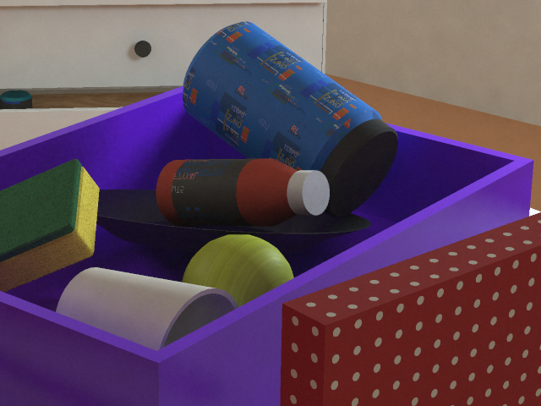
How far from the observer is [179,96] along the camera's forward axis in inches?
49.20

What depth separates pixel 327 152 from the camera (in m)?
1.094

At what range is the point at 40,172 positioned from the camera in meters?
1.142

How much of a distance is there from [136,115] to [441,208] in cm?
29.0

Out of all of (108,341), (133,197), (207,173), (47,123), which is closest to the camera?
(108,341)

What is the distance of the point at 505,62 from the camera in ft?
12.818

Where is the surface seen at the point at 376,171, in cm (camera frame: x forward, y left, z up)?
(113.5, -7.6, 2.3)

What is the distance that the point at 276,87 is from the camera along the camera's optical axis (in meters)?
1.117

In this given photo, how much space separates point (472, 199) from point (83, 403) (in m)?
0.324

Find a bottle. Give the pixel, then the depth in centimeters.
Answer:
(238,192), 107.4 centimeters

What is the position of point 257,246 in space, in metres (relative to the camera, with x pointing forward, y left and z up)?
(0.971, 0.008, -0.027)

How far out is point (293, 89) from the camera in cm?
111.5

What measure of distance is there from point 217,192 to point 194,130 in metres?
0.198

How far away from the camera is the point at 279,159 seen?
1.113m

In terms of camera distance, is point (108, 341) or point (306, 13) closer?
point (108, 341)

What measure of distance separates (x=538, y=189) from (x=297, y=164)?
96.75 inches

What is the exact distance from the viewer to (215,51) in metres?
1.139

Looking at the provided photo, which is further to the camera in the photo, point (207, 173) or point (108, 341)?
point (207, 173)
